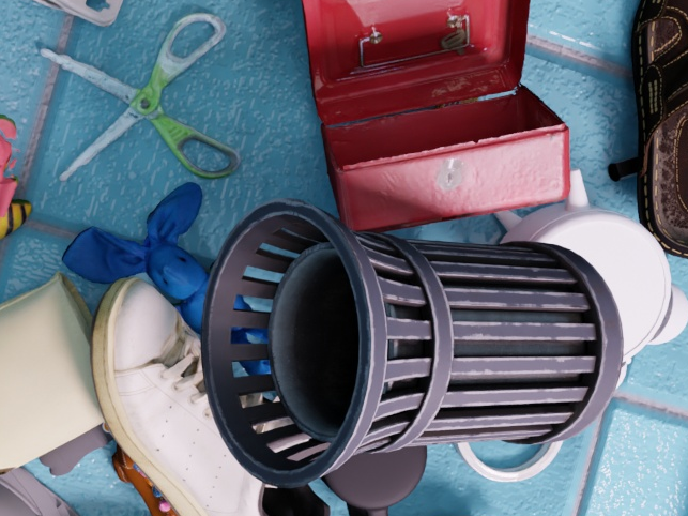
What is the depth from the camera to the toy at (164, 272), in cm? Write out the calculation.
Opposite edges: (186, 183), (259, 343)
Physical size across the view ≈ 13.0 cm
Apparent size = sqrt((259 - 186)^2 + (343 - 183)^2) = 176 px
Focal length ≈ 980 px
Distance from the camera = focal length * physical size / apparent size = 980 * 13.0 / 176 = 72.4 cm
